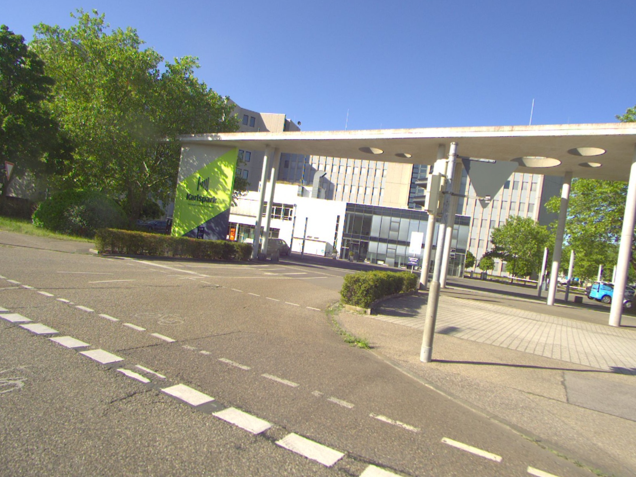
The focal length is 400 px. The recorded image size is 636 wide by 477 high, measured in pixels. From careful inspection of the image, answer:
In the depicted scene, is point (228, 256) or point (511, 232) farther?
point (511, 232)

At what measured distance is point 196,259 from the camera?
862 inches

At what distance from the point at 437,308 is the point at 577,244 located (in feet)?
96.0

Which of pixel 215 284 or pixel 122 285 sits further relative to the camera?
pixel 215 284

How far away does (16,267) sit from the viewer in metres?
10.5

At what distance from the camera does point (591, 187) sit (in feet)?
93.8

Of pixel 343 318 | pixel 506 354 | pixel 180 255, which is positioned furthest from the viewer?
pixel 180 255

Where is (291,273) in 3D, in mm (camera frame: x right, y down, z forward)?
(-1454, 1866, 22193)

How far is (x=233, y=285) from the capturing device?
43.6 feet

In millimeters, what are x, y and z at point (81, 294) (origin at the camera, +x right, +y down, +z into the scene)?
(-4739, 1092, 7982)

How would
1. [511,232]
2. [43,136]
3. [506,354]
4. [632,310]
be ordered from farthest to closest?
[511,232], [632,310], [43,136], [506,354]

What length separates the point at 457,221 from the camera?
53.1 m

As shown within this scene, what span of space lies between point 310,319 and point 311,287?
762cm

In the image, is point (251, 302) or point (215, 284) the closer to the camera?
point (251, 302)

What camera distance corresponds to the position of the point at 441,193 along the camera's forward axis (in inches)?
252

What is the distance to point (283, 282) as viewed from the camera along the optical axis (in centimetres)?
1682

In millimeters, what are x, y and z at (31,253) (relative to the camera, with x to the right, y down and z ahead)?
(-10344, 547, 14405)

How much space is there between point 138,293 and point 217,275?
6.87 meters

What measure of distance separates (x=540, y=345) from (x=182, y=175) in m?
28.4

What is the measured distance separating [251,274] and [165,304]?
983cm

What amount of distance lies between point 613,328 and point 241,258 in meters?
19.3

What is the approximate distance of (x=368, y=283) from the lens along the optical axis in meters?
11.1

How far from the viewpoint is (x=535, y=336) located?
10925 mm
